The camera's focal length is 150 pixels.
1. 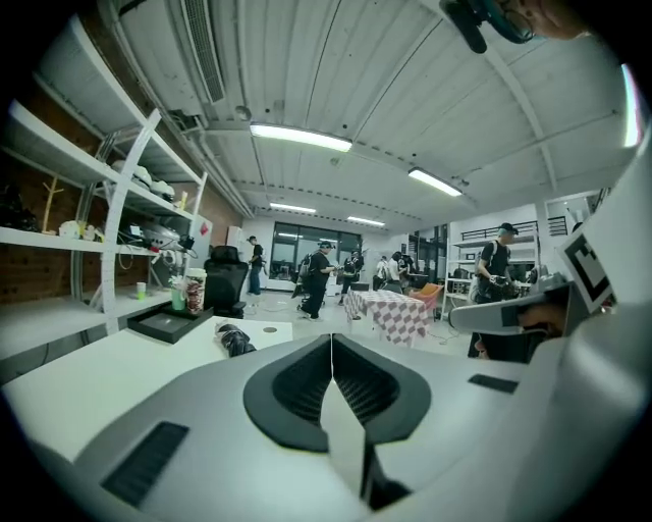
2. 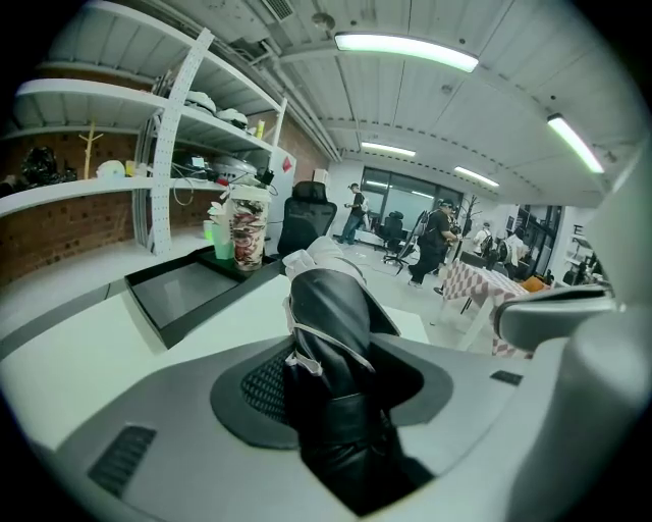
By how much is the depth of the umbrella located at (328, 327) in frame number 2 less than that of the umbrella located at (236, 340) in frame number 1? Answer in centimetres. 27 cm
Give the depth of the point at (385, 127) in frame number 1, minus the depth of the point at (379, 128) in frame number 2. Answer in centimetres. -92 cm
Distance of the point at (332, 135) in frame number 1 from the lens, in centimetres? ~148 cm
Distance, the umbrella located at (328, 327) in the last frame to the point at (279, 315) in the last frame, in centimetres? ~20 cm
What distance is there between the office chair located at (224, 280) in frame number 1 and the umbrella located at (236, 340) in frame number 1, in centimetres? ~136 cm
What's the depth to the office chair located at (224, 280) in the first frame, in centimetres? ~144 cm
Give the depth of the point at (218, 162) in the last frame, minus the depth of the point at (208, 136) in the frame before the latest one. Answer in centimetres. -67 cm
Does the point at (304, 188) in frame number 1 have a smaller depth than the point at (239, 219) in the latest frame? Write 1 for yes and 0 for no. 0
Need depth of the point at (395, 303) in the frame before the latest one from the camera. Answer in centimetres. ~129 cm
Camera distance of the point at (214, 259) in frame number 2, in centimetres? ~35 cm
